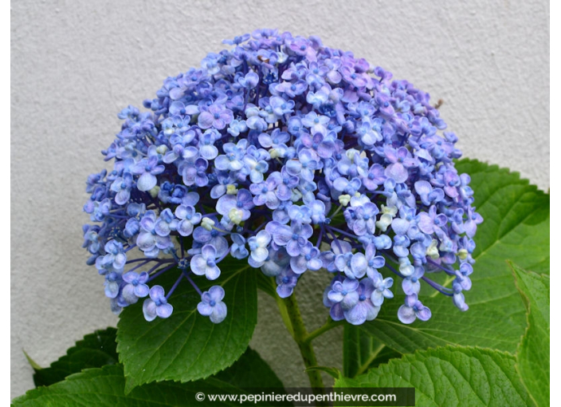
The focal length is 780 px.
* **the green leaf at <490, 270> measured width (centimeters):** 9.3
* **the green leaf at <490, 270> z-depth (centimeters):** 38.4
